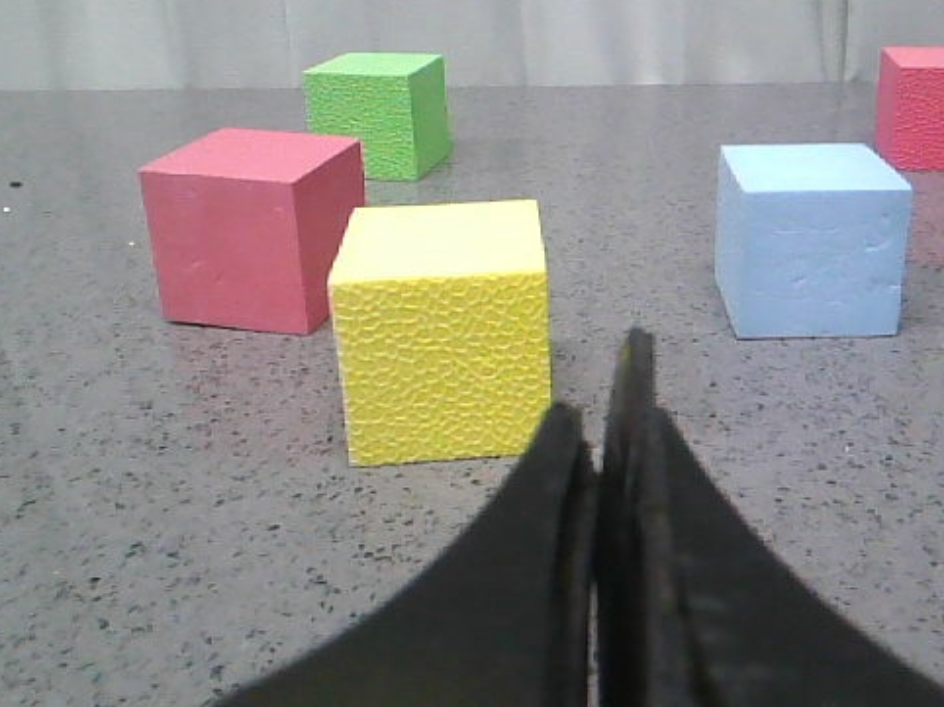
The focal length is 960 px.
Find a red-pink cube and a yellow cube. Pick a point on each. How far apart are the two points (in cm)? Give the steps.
Red-pink cube: pixel (247, 206), depth ≈ 34.7 cm
Yellow cube: pixel (439, 288), depth ≈ 26.6 cm
Gap in the image plane ≈ 8.8 cm
Depth gap = 34.7 - 26.6 = 8.1 cm
Total distance = sqrt(gap in the image plane^2 + depth gap^2) = sqrt(8.8^2 + 8.1^2) = 12.0 cm
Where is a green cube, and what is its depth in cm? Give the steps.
Pixel: (382, 98)
Edge pixels: (308, 116), (447, 116)
Span in pixels = 447 - 308 = 139 px
Real span ≈ 8.0 cm
Distance = focal length * real span / span in pixels = 960 * 8.0 / 139 = 55.3 cm
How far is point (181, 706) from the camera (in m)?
0.20
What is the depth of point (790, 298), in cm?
35.3
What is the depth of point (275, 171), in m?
0.35
